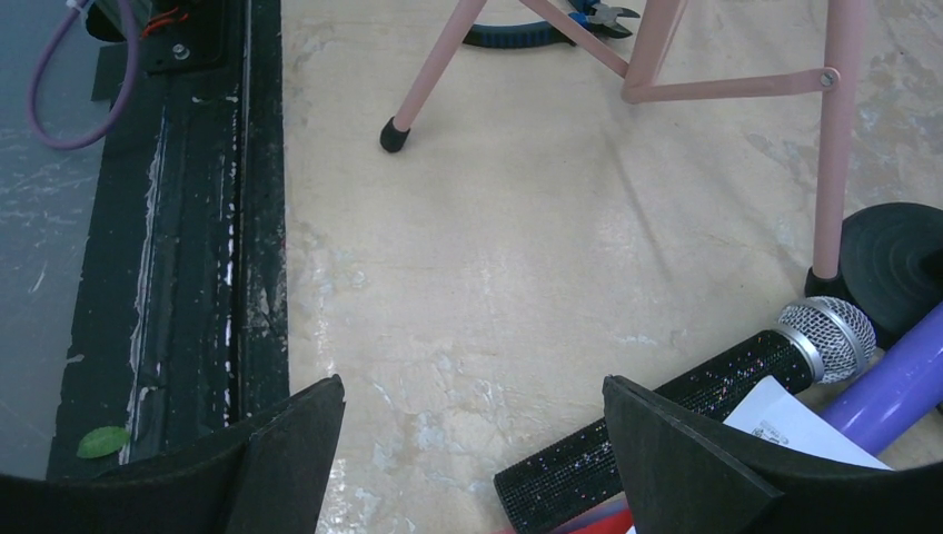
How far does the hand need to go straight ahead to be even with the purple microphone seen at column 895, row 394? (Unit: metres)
0.059 metres from the fingertips.

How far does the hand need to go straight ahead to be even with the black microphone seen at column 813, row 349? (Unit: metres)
0.081 metres from the fingertips.

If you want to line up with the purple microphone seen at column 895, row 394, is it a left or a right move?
My answer: right.

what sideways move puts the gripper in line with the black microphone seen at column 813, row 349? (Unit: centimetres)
From here, 18.8 centimetres to the right.

